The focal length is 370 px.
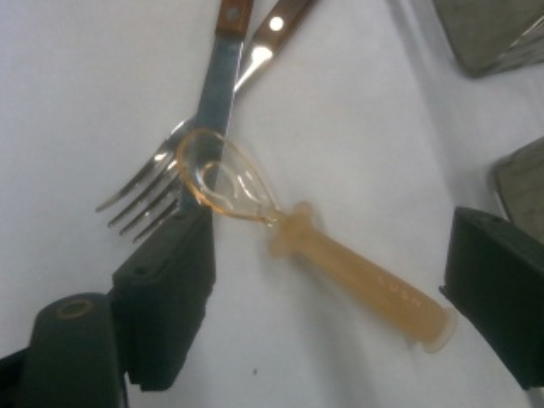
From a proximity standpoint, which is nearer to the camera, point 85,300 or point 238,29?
point 85,300

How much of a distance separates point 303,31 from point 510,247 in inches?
5.85

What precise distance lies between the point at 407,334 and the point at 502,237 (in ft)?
0.27

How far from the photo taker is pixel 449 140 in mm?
177

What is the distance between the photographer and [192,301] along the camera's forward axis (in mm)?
83

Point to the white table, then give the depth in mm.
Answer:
(39, 102), 167 mm

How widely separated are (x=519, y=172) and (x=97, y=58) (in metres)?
0.20

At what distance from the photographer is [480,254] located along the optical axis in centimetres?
8.3

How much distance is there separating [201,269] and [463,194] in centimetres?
13.8

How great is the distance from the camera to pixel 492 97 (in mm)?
183

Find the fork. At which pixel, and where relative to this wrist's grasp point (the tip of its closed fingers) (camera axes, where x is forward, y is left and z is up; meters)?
(160, 182), offset (0.049, 0.064, 0.016)

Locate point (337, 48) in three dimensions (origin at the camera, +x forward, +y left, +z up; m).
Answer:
(0.183, -0.033, 0.078)

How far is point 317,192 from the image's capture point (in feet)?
0.55

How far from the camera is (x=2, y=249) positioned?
0.15 m

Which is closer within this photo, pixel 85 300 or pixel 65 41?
pixel 85 300

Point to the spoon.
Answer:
(311, 243)

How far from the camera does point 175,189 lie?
16.0 centimetres

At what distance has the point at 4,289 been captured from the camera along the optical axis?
152 mm

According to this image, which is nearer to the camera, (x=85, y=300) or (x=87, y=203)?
(x=85, y=300)

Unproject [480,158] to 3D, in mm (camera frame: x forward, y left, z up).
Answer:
(176, -104, 22)
